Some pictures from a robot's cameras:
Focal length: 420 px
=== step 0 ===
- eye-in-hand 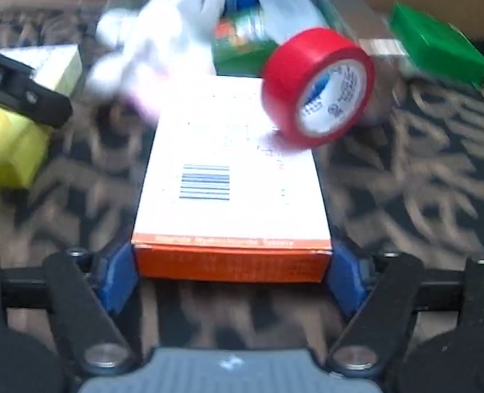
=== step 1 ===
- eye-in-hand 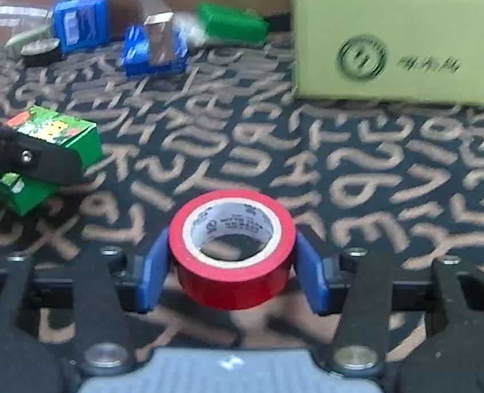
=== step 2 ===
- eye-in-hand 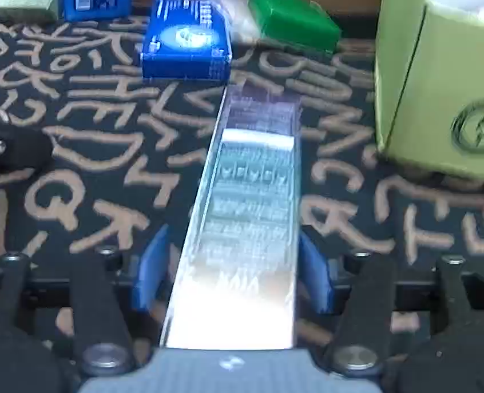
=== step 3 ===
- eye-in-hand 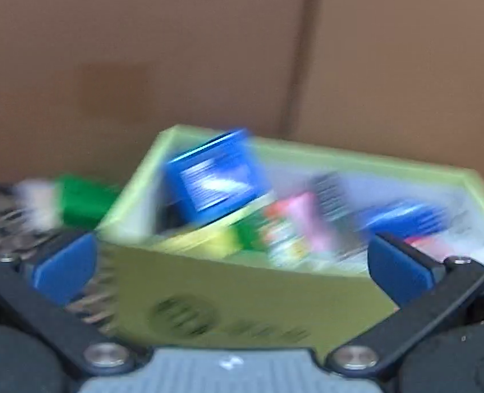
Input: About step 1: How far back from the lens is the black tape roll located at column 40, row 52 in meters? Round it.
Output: The range from the camera to the black tape roll located at column 40, row 52 is 0.38 m.
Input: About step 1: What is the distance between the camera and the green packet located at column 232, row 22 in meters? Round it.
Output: Relative to the camera, the green packet located at column 232, row 22 sits at a depth of 0.39 m.
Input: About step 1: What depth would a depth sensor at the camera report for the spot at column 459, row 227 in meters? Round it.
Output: The estimated depth of the spot at column 459, row 227 from the camera is 0.19 m.
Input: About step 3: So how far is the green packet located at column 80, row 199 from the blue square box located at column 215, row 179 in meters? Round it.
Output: Between the green packet located at column 80, row 199 and the blue square box located at column 215, row 179, the distance is 0.15 m.
